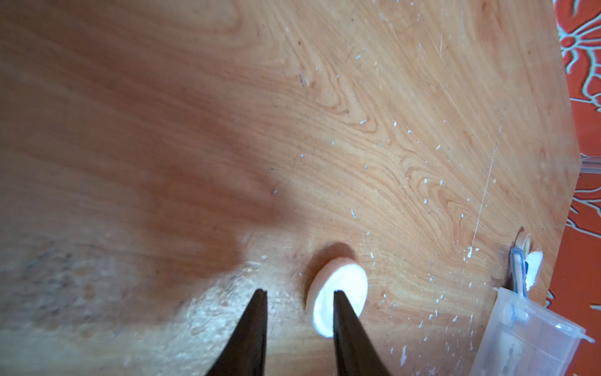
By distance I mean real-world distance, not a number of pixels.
Euclidean pixel 433,188–pixel 374,73 = 11.7 cm
Euclidean pixel 468,116–pixel 167,345 = 28.8 cm
Euclidean pixel 269,172–pixel 305,308 = 8.1 cm
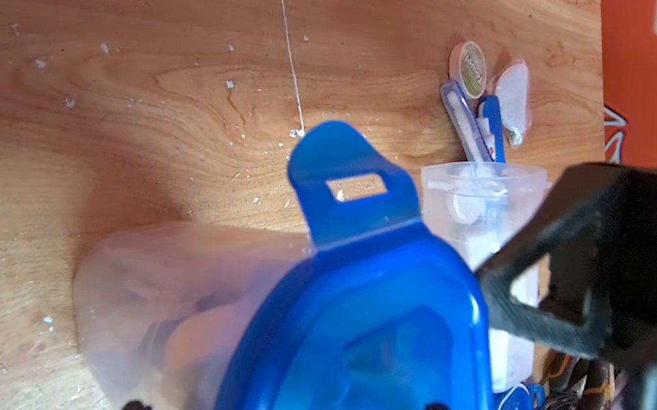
Euclidean pixel 42,129–pixel 8,56 = 2.9 cm
Euclidean pixel 171,189–pixel 629,77 = 71.9 cm
Euclidean pixel 304,47–pixel 211,16 = 6.4 cm
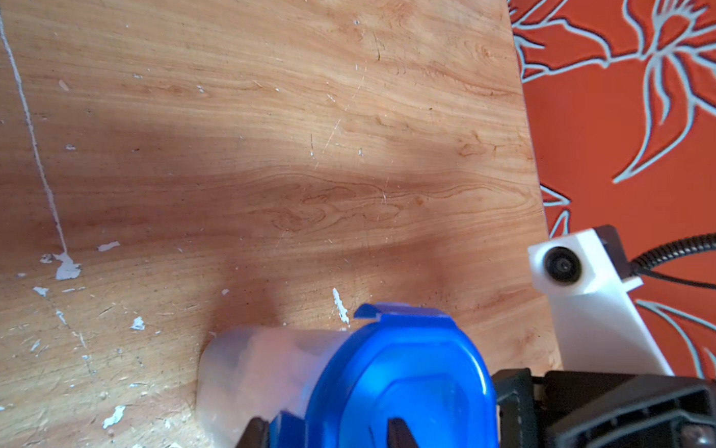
Euclidean pixel 456,340–pixel 127,209 = 18.1 cm
Euclidean pixel 269,184–pixel 251,432 = 18.1 cm
Euclidean pixel 392,246–pixel 72,169 = 23.1 cm
